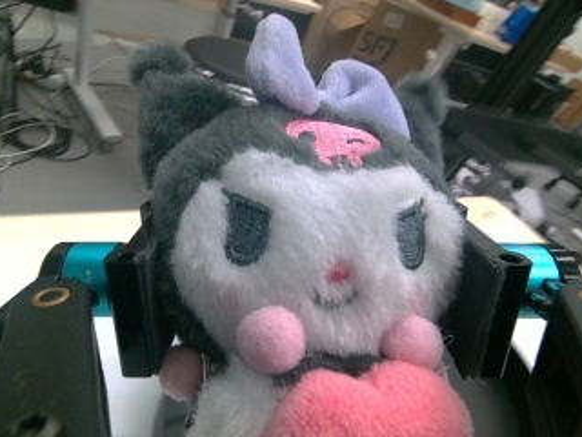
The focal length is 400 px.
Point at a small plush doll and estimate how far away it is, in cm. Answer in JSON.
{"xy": [310, 223], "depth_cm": 7.2}
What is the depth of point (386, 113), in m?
0.10
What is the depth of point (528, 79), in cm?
113.5
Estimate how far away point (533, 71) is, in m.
1.12
